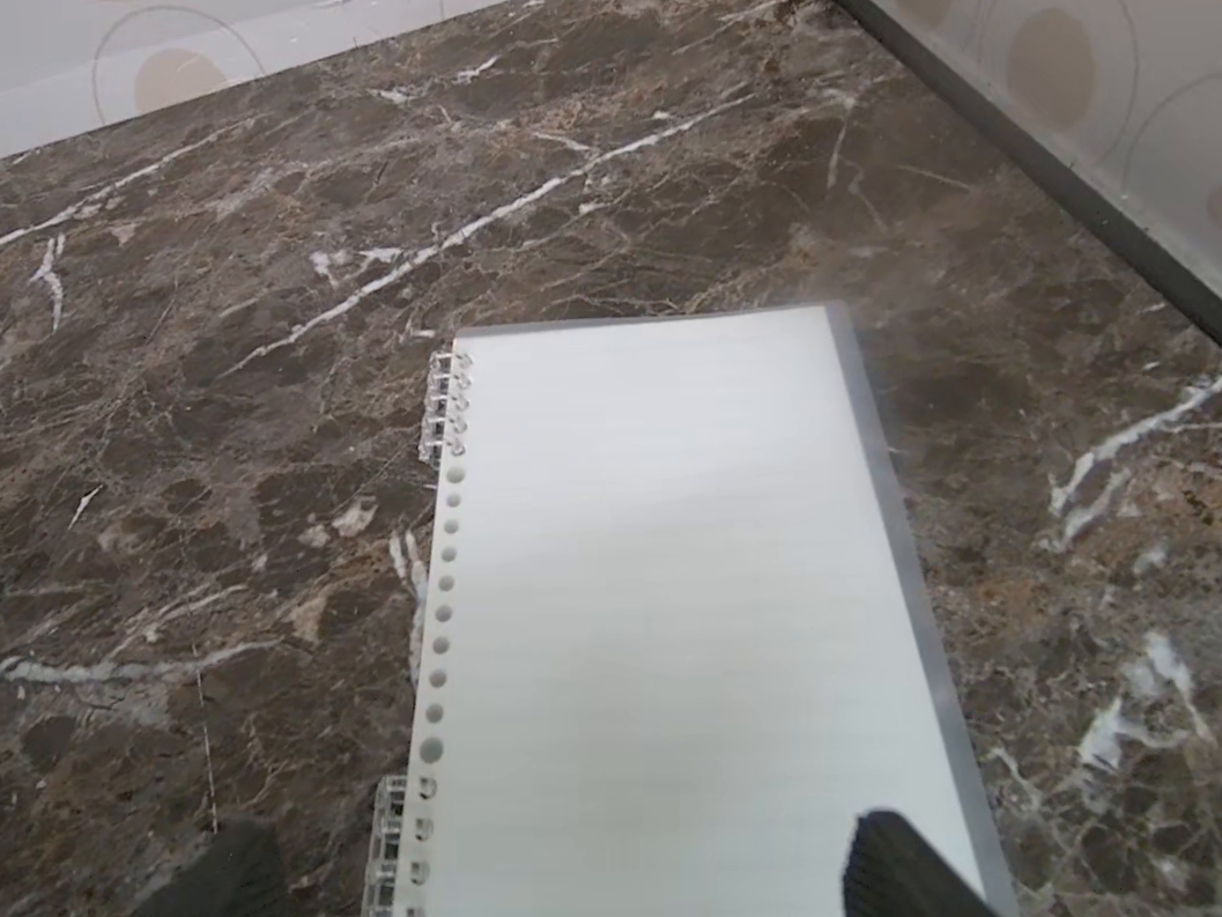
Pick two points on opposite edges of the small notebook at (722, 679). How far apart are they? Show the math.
True size ≈ 15.1 cm
Edges: (419, 679), (949, 679)
Size in the image = 949 − 419 = 530 px
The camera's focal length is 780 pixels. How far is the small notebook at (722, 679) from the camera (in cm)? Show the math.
Distance = focal length × true size / size in the image = 780 × 15.1 / 530 = 22.2 cm
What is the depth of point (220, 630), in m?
0.257
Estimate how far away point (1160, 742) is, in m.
0.202
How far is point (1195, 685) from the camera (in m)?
0.209
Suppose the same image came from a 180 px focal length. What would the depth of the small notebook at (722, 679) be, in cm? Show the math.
Distance = focal length × true size / size in the image = 180 × 15.1 / 530 = 5.1 cm
